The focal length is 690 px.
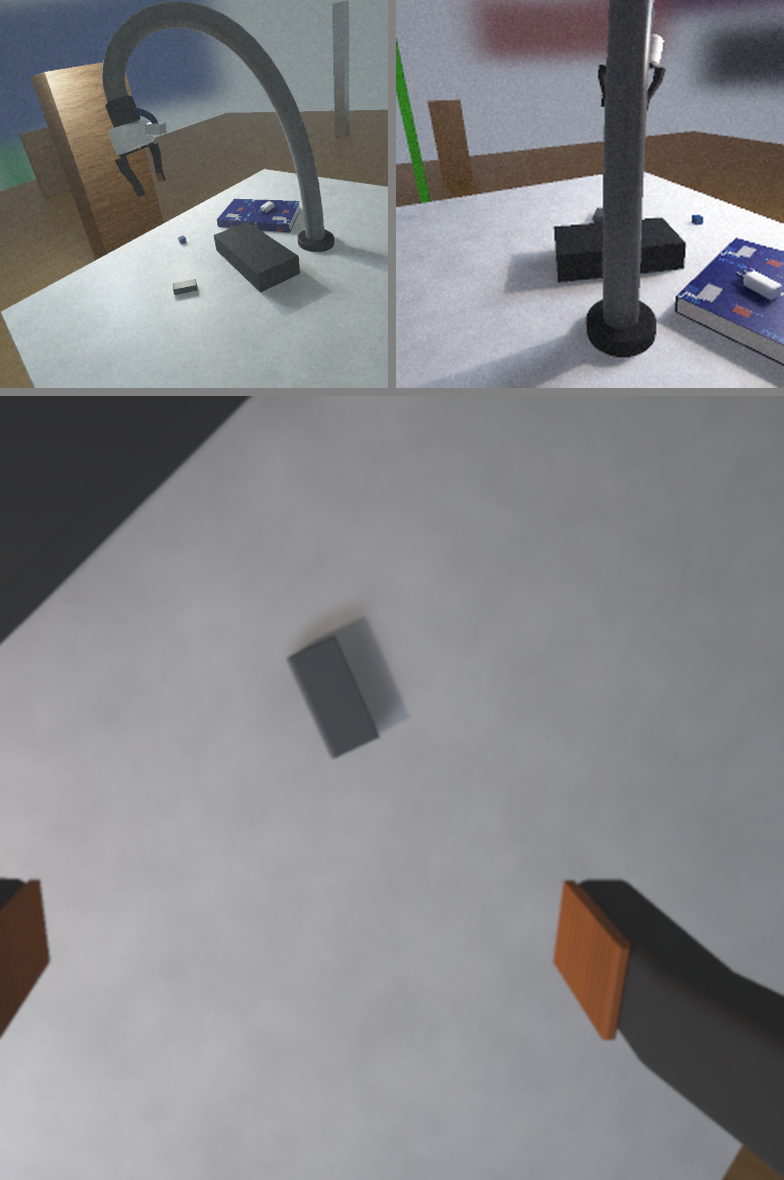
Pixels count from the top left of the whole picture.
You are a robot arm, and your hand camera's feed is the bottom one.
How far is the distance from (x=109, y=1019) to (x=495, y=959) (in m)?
0.216

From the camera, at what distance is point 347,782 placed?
37.1 cm

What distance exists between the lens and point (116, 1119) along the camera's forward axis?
36.3cm

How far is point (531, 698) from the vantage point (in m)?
0.387

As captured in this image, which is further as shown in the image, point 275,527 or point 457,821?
point 457,821

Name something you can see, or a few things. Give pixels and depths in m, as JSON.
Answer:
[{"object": "block", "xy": [333, 697], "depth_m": 0.347}, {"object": "box", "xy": [7, 449], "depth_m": 0.273}]

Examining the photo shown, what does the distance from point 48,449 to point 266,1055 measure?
0.317m

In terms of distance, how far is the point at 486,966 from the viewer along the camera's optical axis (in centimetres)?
39.9

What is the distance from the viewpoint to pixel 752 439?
1.306 ft

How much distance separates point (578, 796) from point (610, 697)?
0.187ft

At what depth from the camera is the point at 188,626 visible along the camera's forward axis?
34.4 cm

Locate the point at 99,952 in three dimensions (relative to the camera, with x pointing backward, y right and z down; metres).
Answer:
(-0.352, -0.156, 0.088)

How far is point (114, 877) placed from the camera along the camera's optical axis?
1.146ft

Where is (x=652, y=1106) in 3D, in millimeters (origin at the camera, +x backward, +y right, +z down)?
(-430, 153, 190)

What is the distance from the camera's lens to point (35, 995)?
34.7 cm

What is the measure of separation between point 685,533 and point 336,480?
0.192 meters
